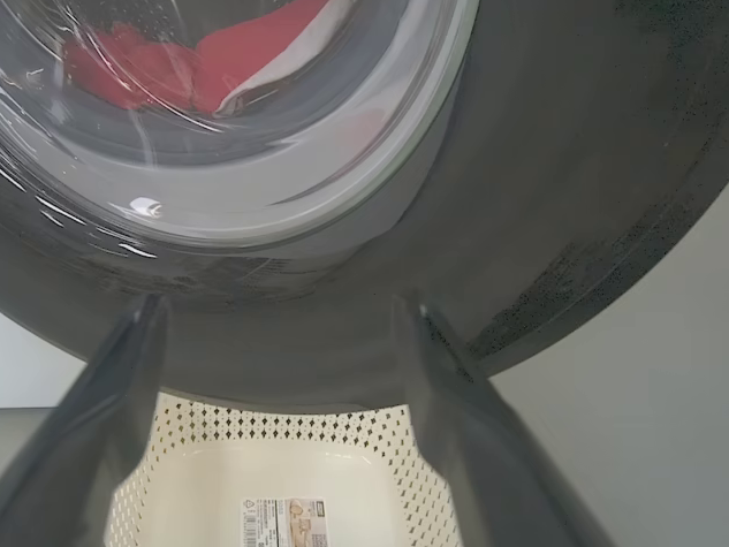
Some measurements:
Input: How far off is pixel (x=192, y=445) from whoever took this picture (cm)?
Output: Looks like 55.4 cm.
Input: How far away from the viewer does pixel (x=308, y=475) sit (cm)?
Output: Maybe 56.2 cm.
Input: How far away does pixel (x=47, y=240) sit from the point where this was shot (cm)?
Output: Looks like 34.1 cm.
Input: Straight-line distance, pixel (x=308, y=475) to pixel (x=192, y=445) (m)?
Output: I'd say 0.116 m.
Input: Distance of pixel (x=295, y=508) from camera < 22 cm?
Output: No
